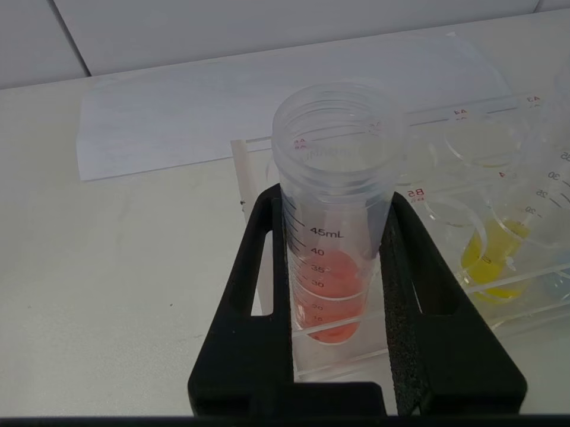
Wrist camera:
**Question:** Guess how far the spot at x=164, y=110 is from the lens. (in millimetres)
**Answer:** 273 mm

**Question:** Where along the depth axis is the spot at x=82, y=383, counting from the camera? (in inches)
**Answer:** 6.9 in

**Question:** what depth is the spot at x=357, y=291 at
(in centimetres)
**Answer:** 12.8 cm

